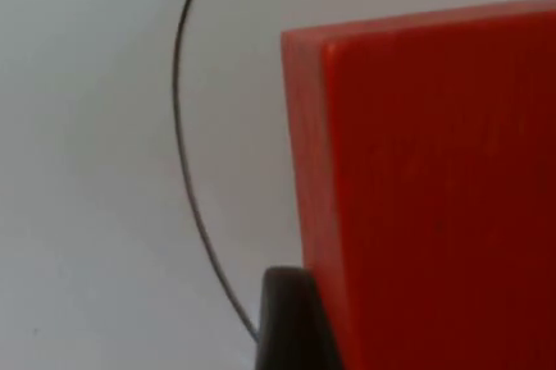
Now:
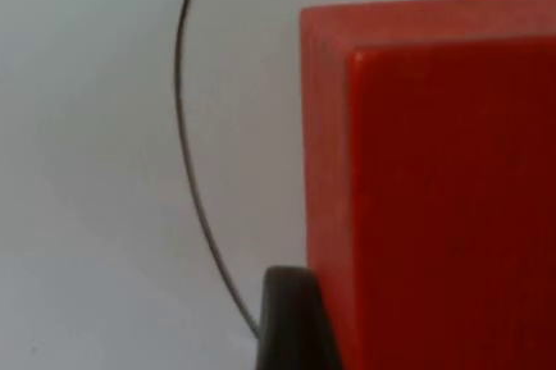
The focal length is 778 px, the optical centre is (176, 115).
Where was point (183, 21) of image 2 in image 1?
[182, 29]
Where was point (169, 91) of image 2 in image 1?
[167, 94]
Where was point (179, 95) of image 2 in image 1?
[176, 98]
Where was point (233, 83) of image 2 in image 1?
[227, 89]
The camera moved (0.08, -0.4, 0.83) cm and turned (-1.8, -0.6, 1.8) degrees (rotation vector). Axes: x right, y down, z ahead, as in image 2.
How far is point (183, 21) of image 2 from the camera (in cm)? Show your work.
Match in image 1: (182, 29)
Lens distortion: small
With the camera's turn undone = (182, 29) rotated by (1.8, 0.6, -1.8) degrees = (187, 4)
Parallax in y = 4 - 21 = -17 px
Pixels from centre = 4 - 115 = -111 px
Depth = (focal length · move down - pixels from centre · move ahead) / parallax = (778 · (-0.4) - (-111) · 0.83) / (-17) = (-311.2 - (-92.13)) / (-17) = -219.07 / (-17) = 12.9 cm
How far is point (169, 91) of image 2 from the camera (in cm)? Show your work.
Match in image 1: (167, 94)
Lens distortion: small
With the camera's turn undone = (167, 94) rotated by (1.8, 0.6, -1.8) degrees = (174, 70)
Parallax in y = 70 - 91 = -21 px
Pixels from centre = 70 - 115 = -45 px
Depth = (focal length · move down - pixels from centre · move ahead) / parallax = (778 · (-0.4) - (-45) · 0.83) / (-21) = (-311.2 - (-37.35)) / (-21) = -273.85 / (-21) = 13.0 cm
